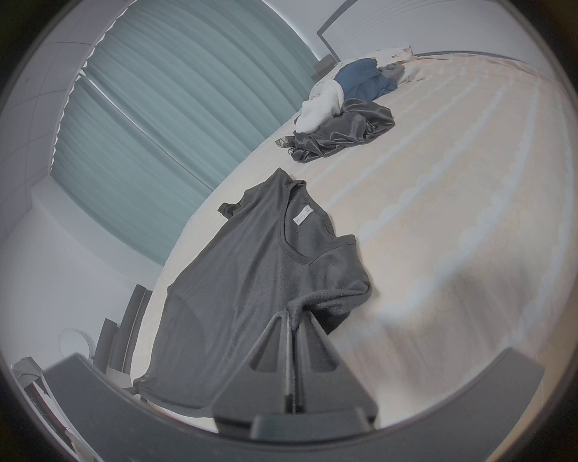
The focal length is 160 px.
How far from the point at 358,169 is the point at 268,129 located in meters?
1.490

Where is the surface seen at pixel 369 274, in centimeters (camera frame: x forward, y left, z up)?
(12.5, -7.1, -3.8)

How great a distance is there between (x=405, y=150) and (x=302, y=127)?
0.822 feet

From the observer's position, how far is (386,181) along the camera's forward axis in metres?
0.167

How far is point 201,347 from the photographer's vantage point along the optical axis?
19.4 centimetres

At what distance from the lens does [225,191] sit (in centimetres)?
84.0

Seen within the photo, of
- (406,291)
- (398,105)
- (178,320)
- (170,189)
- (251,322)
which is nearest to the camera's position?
(406,291)

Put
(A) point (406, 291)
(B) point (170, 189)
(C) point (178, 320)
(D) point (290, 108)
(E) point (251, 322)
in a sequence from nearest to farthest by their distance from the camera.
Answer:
1. (A) point (406, 291)
2. (E) point (251, 322)
3. (C) point (178, 320)
4. (D) point (290, 108)
5. (B) point (170, 189)

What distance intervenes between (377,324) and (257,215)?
0.909 ft

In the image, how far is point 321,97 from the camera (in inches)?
11.66

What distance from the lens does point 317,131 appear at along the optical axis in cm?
31.5

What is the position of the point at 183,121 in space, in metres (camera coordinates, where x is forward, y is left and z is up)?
(1.115, 1.005, 1.042)

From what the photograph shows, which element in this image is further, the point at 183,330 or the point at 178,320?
the point at 178,320

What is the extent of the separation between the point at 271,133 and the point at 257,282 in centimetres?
157.4

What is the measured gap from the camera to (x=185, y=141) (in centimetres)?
123.6

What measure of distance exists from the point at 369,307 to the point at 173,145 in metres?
1.891

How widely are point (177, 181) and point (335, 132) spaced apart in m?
1.803

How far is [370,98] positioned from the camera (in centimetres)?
32.6

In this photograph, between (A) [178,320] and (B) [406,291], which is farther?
(A) [178,320]

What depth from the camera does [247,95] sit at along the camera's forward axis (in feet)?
3.684

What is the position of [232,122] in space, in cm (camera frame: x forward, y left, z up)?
(124.7, 53.1, 102.4)

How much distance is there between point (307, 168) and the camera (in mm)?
323

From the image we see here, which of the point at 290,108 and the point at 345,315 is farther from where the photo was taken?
the point at 290,108
